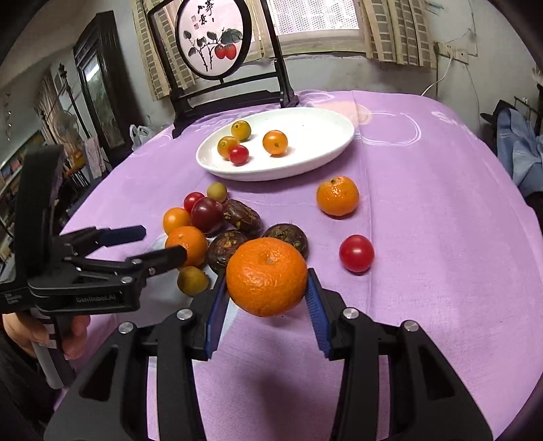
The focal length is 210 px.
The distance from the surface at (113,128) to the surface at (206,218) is 176.2 centimeters.
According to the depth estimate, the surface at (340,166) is 25.5 centimeters from the camera.
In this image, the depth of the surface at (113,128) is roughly 123.4 centimeters.
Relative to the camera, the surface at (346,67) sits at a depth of 76.8 centimeters.
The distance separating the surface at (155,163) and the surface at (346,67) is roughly 96.3 centimeters.
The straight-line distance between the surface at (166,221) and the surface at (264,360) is 17.5 centimeters.
